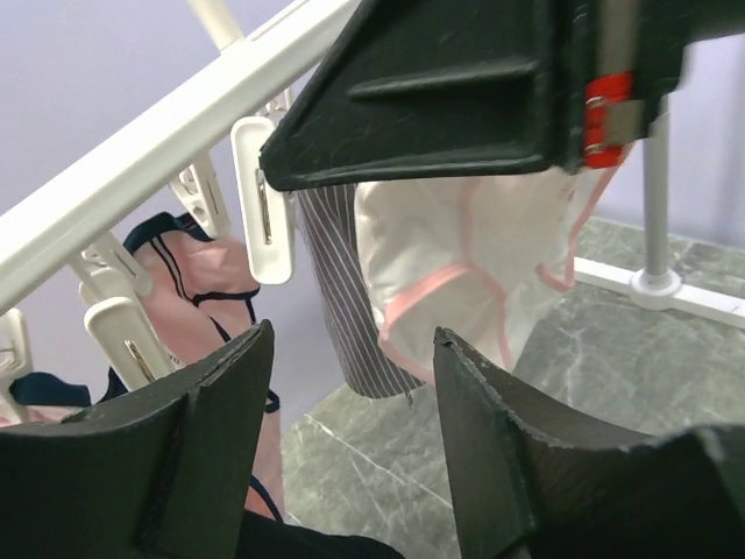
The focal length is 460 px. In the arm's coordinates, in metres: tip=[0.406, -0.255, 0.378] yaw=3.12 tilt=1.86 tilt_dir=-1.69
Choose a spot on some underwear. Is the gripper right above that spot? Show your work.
Underwear: pixel (420, 241)
Going straight down, the gripper lands: below the image
Offset right in the image ≈ 0.025 m
Offset up in the image ≈ 0.094 m
Image right, in the arm's axes = (cos(yaw), sin(yaw)) = (cos(3.12), sin(3.12)) = (-1.000, 0.022)
Image up, in the arm's axes = (-sin(yaw), cos(yaw)) = (-0.022, -1.000)
Move = offset right × image right + offset up × image up = 0.025 × (-1.000, 0.022) + 0.094 × (-0.022, -1.000) = (-0.027, -0.093) m
New position = tip + move = (0.406, -0.255) + (-0.027, -0.093) = (0.379, -0.348) m
Length of the move = √((-0.027)² + (-0.093)²) = 0.097 m
Lined up (within 0.02 m)? 0.097 ≥ 0.02, so no
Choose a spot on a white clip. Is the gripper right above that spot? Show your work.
White clip: pixel (268, 210)
Going straight down, the gripper lands: below the image
Offset right in the image ≈ -0.020 m
Offset up in the image ≈ 0.031 m
Image right, in the arm's axes = (cos(yaw), sin(yaw)) = (cos(3.12), sin(3.12)) = (-1.000, 0.022)
Image up, in the arm's axes = (-sin(yaw), cos(yaw)) = (-0.022, -1.000)
Move = offset right × image right + offset up × image up = -0.020 × (-1.000, 0.022) + 0.031 × (-0.022, -1.000) = (0.019, -0.031) m
New position = tip + move = (0.406, -0.255) + (0.019, -0.031) = (0.425, -0.286) m
Length of the move = √(0.019² + (-0.031)²) = 0.036 m
Lined up (within 0.02 m)? 0.036 ≥ 0.02, so no
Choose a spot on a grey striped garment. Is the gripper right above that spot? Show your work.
Grey striped garment: pixel (324, 209)
Going straight down, the gripper lands: below the image
Offset right in the image ≈ -0.036 m
Offset up in the image ≈ 0.174 m
Image right, in the arm's axes = (cos(yaw), sin(yaw)) = (cos(3.12), sin(3.12)) = (-1.000, 0.022)
Image up, in the arm's axes = (-sin(yaw), cos(yaw)) = (-0.022, -1.000)
Move = offset right × image right + offset up × image up = -0.036 × (-1.000, 0.022) + 0.174 × (-0.022, -1.000) = (0.032, -0.175) m
New position = tip + move = (0.406, -0.255) + (0.032, -0.175) = (0.438, -0.430) m
Length of the move = √(0.032² + (-0.175)²) = 0.178 m
Lined up (within 0.02 m)? 0.178 ≥ 0.02, so no
